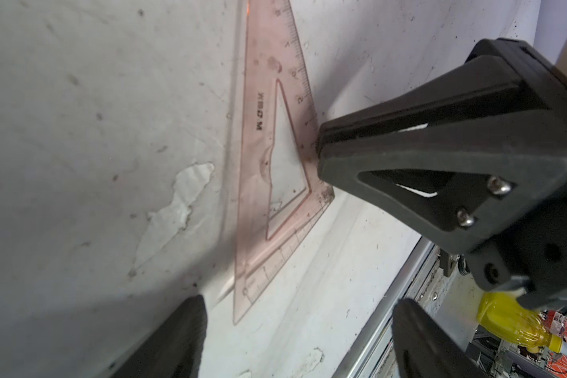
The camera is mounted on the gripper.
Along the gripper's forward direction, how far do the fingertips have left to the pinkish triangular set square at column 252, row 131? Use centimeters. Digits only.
2.9
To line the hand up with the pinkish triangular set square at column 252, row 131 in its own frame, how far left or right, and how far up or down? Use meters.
left by 0.018 / up by 0.052
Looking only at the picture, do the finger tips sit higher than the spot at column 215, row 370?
yes
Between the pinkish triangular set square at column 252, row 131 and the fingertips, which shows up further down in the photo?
the fingertips
